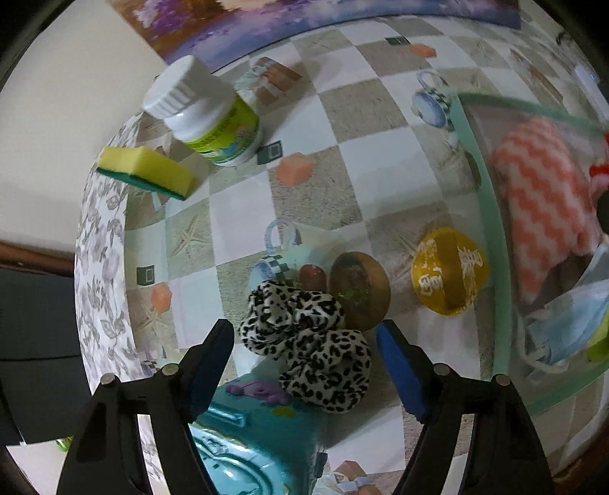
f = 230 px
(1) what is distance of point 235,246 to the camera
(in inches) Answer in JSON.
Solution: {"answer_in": 7.4}
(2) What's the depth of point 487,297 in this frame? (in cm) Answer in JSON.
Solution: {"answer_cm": 12.3}
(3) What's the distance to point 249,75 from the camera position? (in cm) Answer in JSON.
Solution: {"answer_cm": 21.5}
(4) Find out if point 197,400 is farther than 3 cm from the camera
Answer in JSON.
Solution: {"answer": true}
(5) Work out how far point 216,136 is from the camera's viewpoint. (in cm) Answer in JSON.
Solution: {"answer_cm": 14.9}
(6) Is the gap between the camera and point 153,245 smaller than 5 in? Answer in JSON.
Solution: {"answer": false}
